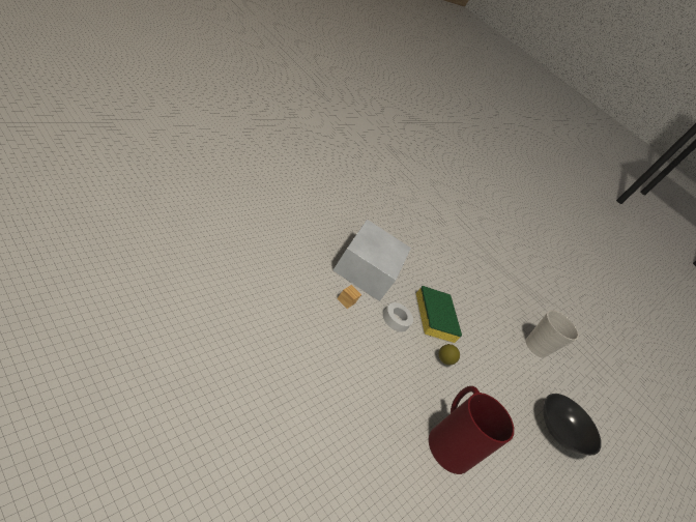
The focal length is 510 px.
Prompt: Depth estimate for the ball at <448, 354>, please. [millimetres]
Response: 958

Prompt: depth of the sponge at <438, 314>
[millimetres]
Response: 1039

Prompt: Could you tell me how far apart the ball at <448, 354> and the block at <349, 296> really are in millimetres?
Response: 215

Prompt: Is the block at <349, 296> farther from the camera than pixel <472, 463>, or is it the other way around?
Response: block at <349, 296>

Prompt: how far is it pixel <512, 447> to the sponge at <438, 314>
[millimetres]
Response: 278

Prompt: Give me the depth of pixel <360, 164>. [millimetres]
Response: 1404

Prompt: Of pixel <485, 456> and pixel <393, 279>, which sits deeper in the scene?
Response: pixel <393, 279>

